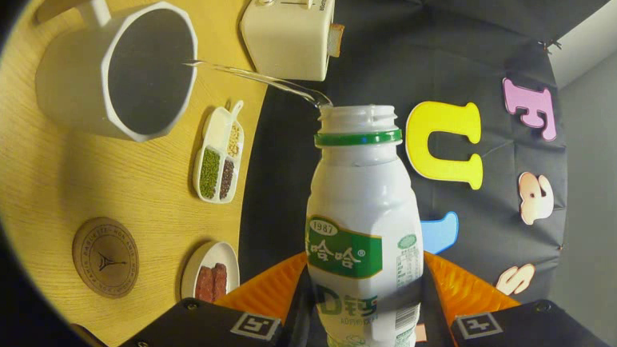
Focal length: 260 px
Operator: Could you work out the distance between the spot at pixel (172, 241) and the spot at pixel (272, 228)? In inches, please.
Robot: 18.1
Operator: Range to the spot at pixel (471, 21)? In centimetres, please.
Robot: 103.7
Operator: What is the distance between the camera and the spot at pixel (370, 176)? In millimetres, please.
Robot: 99
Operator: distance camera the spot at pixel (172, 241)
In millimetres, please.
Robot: 378
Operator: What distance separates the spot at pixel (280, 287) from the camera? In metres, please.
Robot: 0.112
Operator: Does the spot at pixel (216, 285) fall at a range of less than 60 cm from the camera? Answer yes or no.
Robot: Yes
